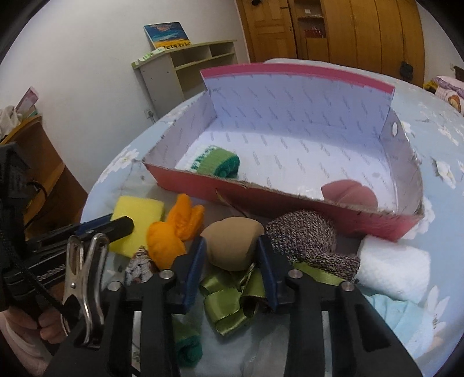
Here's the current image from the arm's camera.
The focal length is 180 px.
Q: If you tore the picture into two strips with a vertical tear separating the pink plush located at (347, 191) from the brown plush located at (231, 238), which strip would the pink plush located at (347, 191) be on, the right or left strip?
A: Right.
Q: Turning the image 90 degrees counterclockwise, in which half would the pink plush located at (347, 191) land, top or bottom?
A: Top.
